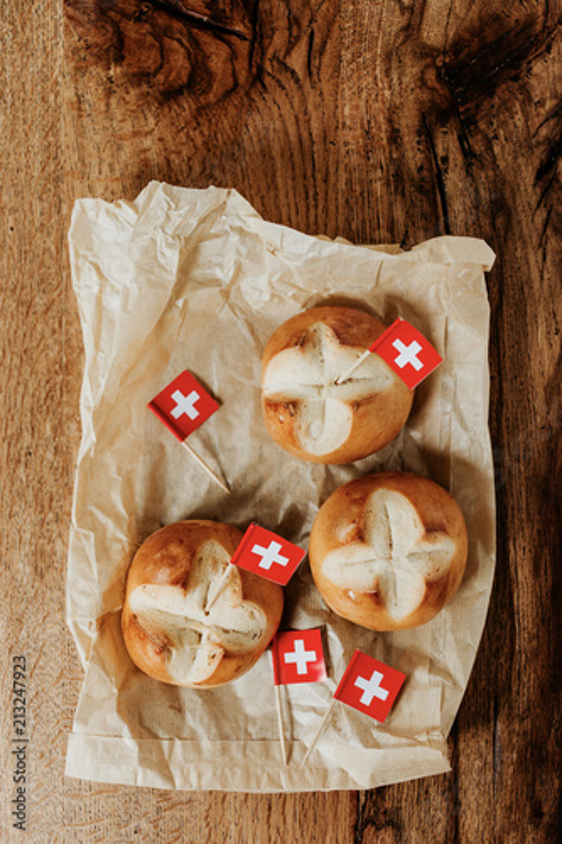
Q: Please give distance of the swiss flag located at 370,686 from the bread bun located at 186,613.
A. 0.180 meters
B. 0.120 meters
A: B
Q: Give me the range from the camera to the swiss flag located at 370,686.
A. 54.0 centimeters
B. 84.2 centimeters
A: A
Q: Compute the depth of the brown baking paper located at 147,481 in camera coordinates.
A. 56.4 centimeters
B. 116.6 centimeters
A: A
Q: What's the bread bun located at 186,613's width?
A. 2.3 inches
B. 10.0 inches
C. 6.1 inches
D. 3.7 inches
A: D
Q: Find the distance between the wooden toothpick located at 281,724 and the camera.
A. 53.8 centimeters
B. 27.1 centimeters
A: A
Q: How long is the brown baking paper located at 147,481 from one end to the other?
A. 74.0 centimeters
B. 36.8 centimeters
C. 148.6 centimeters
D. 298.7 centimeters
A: B
